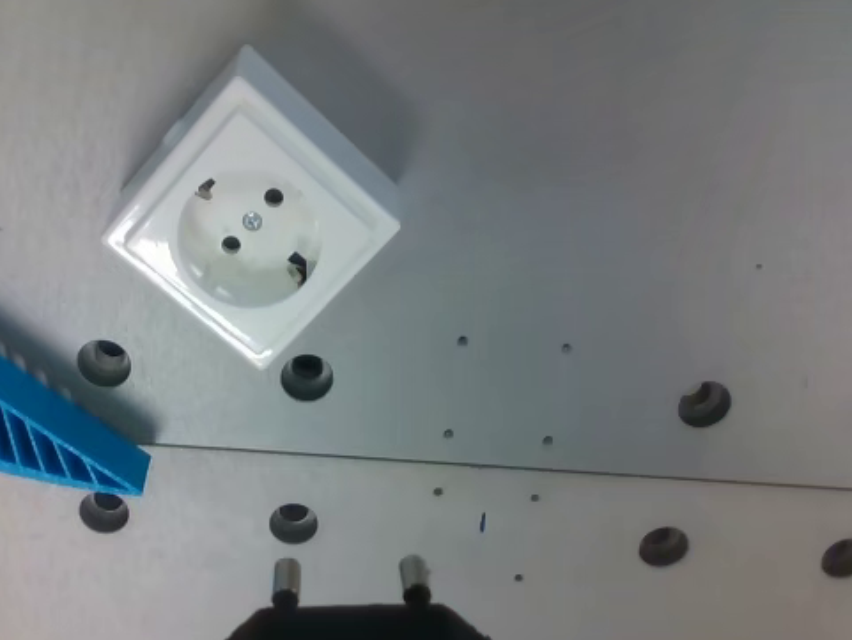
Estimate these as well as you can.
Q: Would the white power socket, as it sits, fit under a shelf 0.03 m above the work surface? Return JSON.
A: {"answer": false}
